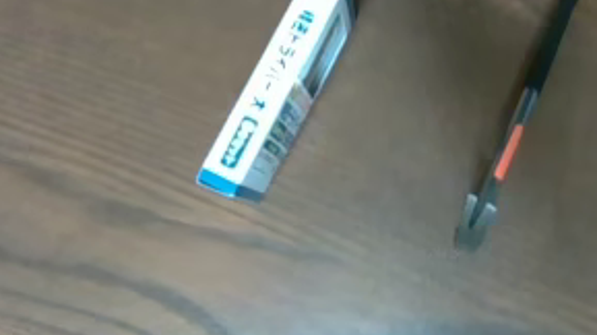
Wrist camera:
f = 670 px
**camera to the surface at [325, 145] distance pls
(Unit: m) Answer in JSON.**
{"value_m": 0.423}

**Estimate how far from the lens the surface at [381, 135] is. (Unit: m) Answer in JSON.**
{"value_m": 0.418}

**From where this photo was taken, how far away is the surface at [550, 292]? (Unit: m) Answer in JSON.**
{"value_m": 0.384}

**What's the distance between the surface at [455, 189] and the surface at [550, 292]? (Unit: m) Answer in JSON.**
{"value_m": 0.084}

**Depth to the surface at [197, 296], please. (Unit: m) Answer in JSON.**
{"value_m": 0.425}

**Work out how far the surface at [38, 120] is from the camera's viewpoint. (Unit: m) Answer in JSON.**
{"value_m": 0.462}

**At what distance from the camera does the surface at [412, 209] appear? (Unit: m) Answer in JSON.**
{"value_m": 0.407}

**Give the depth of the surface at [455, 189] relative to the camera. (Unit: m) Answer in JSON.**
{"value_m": 0.404}

